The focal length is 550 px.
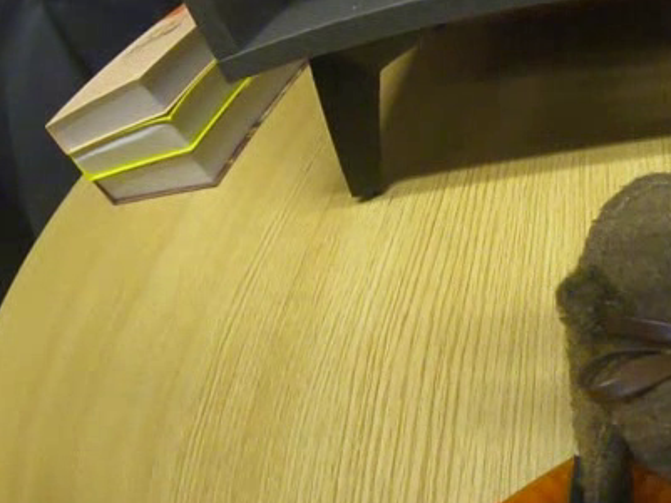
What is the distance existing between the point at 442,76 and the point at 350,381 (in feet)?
0.853

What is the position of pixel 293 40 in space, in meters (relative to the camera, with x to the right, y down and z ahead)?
(-0.026, -0.099, 0.220)

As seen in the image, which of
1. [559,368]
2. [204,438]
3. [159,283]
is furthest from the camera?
[159,283]

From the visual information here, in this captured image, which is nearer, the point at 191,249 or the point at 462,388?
the point at 462,388

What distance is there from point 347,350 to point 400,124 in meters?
0.183

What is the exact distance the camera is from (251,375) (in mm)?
263

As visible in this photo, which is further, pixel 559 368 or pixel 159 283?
pixel 159 283

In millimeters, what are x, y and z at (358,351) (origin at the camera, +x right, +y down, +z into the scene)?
(8, 49, 238)

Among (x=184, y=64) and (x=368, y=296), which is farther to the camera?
(x=184, y=64)

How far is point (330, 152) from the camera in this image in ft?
1.198

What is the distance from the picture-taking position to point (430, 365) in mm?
213

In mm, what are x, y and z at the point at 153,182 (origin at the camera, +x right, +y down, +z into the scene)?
(-158, -60, 439)

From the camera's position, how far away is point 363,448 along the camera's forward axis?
0.666 feet

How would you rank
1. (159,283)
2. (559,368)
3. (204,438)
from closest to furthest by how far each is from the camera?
(559,368), (204,438), (159,283)

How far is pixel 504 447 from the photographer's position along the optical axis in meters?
0.172

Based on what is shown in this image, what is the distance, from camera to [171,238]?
39.8 cm

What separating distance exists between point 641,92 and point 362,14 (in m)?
0.176

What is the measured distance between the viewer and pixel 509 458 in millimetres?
168

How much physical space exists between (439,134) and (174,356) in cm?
21.6

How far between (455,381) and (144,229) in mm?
320

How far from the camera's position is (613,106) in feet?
0.878

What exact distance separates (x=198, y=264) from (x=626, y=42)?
331 mm

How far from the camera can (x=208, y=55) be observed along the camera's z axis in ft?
1.294
